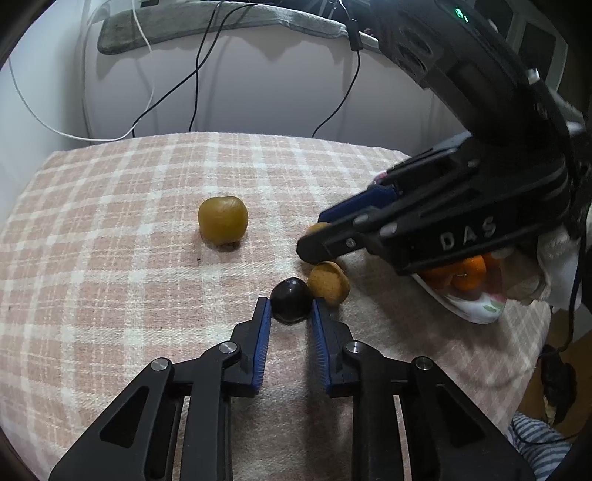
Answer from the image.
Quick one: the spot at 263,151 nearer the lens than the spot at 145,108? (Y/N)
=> Y.
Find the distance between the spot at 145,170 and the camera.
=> I'd estimate 173 millimetres.
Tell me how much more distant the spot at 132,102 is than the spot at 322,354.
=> About 191 millimetres further away.
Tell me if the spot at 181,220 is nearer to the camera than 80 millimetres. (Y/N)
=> N.
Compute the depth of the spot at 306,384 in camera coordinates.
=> That's 103 millimetres.
